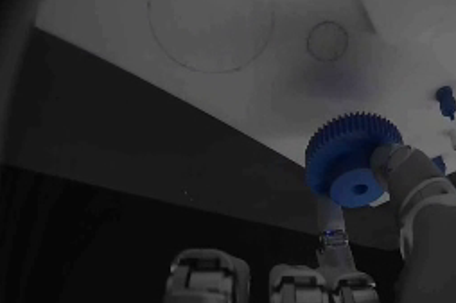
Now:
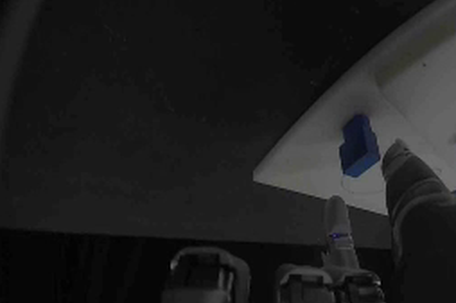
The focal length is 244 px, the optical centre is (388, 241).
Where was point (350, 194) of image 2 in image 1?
[187, 81]
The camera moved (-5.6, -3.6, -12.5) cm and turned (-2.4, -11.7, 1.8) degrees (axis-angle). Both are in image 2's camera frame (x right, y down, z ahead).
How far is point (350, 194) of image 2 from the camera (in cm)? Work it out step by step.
Match in image 1: (187, 81)
Lens distortion: too large to triangulate
Estimated depth ~ 24.1 cm
